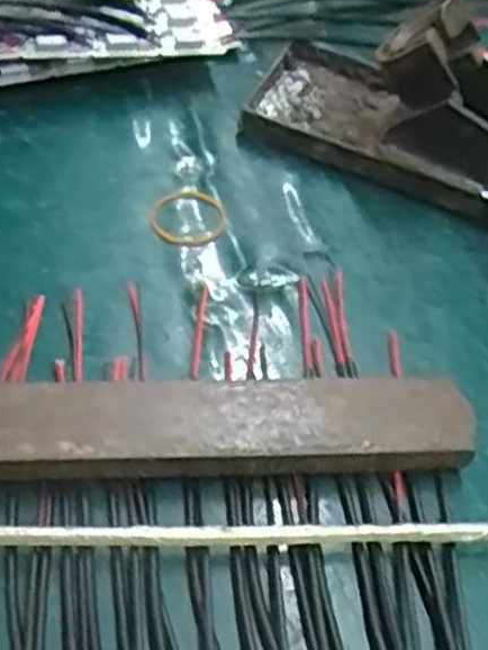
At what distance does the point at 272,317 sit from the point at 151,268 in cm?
6.0

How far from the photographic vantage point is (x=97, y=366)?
356 mm

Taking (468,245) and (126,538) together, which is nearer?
(126,538)

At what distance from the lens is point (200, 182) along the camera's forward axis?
1.402ft

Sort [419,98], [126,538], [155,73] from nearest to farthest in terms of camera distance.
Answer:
1. [126,538]
2. [419,98]
3. [155,73]

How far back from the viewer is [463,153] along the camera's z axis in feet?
1.373

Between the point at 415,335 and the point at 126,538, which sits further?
the point at 415,335

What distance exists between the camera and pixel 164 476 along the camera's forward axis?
0.321 m

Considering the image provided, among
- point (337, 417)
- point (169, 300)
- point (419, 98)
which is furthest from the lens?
point (419, 98)

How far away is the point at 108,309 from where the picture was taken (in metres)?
0.372

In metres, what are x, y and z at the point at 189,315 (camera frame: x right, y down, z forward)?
(-0.024, -0.004, 0.374)

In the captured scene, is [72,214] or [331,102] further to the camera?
[331,102]

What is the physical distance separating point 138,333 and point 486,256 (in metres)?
0.169

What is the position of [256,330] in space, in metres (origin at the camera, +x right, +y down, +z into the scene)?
(0.005, 0.003, 0.375)

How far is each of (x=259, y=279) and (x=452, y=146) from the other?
0.364 feet

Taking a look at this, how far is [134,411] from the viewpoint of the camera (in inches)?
12.62

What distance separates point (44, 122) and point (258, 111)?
10.8cm

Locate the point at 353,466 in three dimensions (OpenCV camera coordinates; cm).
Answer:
(4.2, 5.4, 33.1)

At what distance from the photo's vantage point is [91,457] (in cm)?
31.0

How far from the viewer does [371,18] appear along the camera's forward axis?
534mm

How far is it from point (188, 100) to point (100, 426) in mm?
216

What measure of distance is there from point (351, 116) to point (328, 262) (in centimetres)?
10.1

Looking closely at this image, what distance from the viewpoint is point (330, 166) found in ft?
1.444
